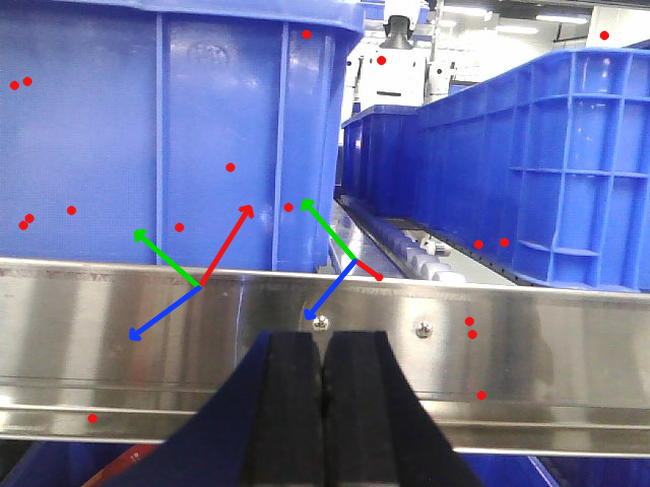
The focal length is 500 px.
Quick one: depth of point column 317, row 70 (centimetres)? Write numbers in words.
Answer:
twenty-seven centimetres
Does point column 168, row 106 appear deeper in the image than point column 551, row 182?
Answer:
nope
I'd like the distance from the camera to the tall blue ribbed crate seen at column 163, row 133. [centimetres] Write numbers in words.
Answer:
twenty-seven centimetres
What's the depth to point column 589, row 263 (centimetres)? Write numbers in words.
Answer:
thirty-four centimetres
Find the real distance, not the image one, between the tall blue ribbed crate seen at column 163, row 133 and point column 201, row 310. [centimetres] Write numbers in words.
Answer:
ten centimetres
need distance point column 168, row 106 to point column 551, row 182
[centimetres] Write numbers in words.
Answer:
twenty-six centimetres
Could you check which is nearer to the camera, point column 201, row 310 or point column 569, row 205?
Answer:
point column 201, row 310
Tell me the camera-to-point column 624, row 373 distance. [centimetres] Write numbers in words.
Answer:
twenty-nine centimetres
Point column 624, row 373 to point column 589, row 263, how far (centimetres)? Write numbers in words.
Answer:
eight centimetres
